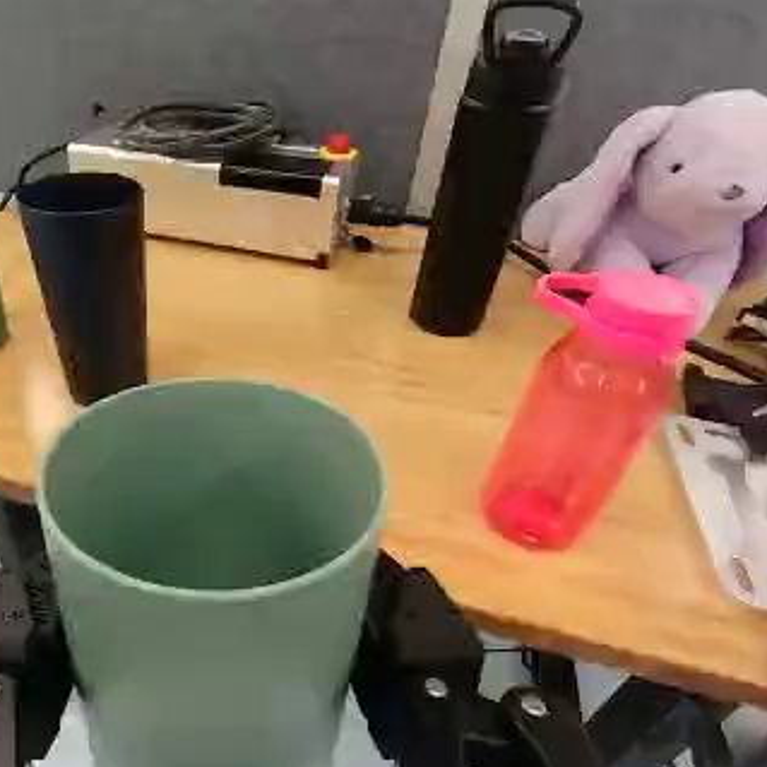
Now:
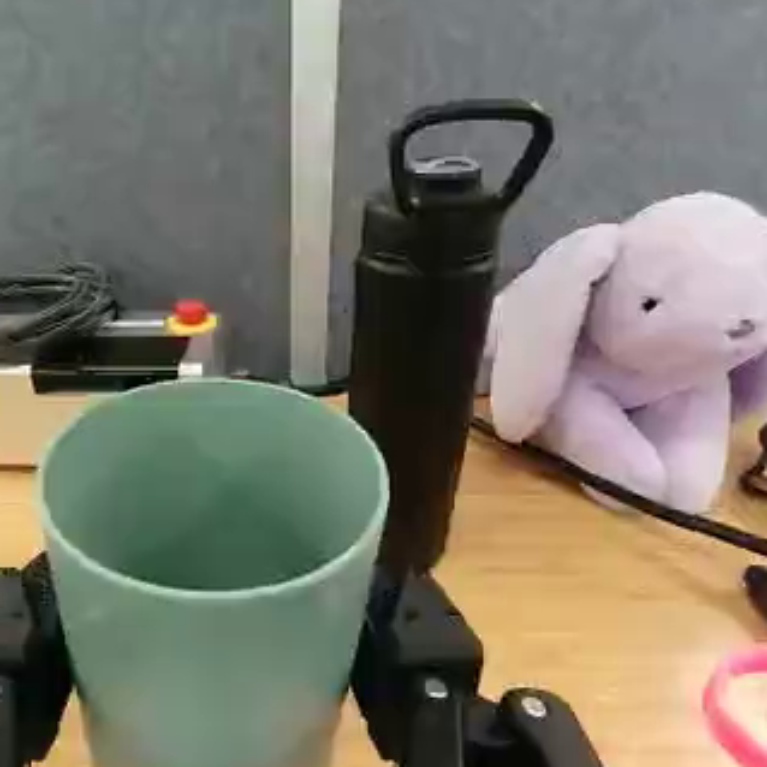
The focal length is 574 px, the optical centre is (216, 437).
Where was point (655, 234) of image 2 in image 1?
[697, 115]
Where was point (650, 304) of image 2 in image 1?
[676, 168]
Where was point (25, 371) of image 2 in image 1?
[215, 167]
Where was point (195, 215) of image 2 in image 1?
[357, 68]
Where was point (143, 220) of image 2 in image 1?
[314, 68]
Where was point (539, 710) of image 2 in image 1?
on the gripper
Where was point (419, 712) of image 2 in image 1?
on the gripper
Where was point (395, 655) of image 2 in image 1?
on the gripper
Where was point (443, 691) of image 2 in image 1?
on the gripper
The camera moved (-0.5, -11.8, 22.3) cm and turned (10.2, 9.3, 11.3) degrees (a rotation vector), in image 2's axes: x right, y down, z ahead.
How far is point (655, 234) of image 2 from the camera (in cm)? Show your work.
Same point in image 1: (697, 115)
Lens distortion: too large to triangulate
Depth ≈ 35.6 cm
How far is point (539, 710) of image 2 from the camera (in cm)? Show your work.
Same point in image 1: it moves with the camera, so can't triangulate
Depth ≈ 11.6 cm
